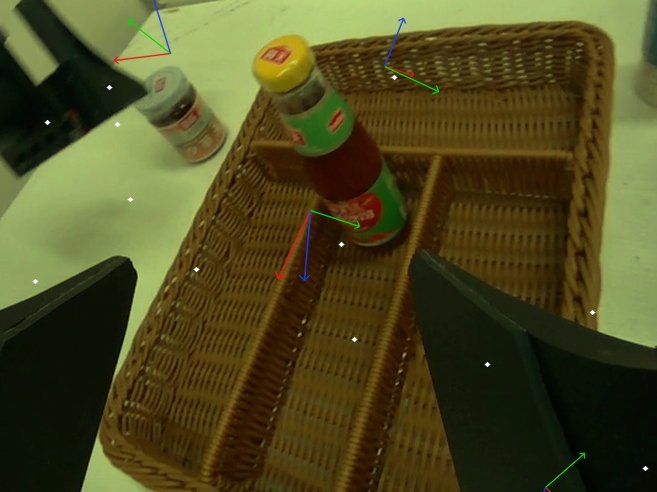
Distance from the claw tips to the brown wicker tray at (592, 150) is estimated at 9.8 inches.
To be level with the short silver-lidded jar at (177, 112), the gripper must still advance 12.2 inches.
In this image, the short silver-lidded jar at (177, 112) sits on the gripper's left.
